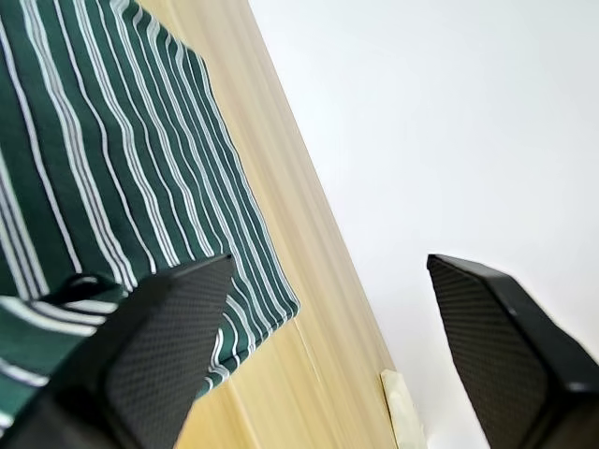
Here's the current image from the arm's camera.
the spot at 408,320 depth (from camera) - 62.3 cm
estimated depth of the spot at 99,205 - 14.4 cm
real distance the spot at 408,320 to the spot at 239,352 - 50.9 cm
the spot at 84,76 observed depth - 16.8 cm
the spot at 22,116 observed depth - 12.1 cm
the spot at 239,352 distance from lens - 21.0 cm
estimated depth of the spot at 227,196 - 29.2 cm
